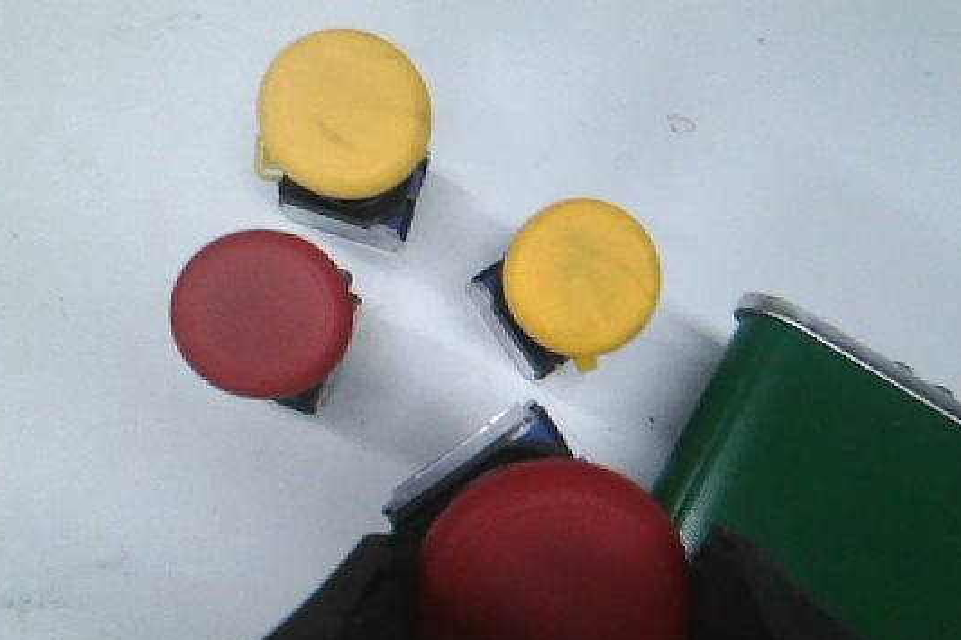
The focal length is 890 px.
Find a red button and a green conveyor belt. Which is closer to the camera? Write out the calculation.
Red button: at (549, 599), depth ≈ 10.8 cm
Green conveyor belt: at (896, 577), depth ≈ 23.0 cm
Depths: 10.8 < 23.0
Answer: red button
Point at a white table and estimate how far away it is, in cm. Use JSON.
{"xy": [842, 145], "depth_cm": 30.8}
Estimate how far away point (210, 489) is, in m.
0.266
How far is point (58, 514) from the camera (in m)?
0.258
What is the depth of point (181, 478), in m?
0.264
